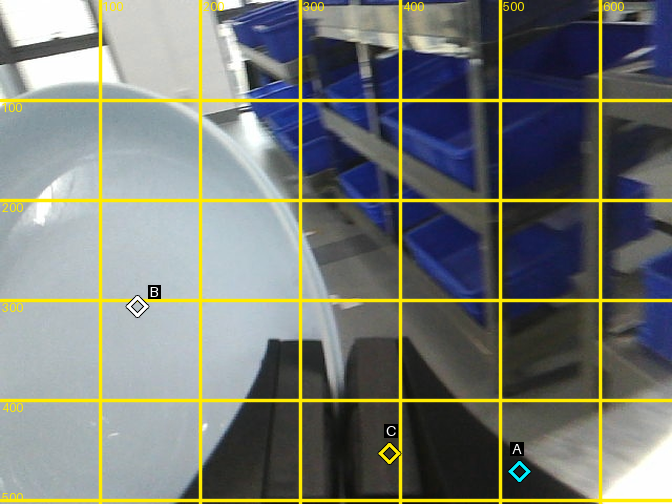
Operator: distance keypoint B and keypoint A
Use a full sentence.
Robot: A straight line from keypoint B to keypoint A would be 5.1 in long.
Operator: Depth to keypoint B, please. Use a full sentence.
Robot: Keypoint B has a depth from the camera of 6.5 in.
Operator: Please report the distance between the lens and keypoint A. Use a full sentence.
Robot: In this image, the depth of keypoint A is roughly 2.7 in.
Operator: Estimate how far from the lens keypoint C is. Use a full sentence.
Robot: Seen from the camera, keypoint C lies at a depth of 3.2 in.
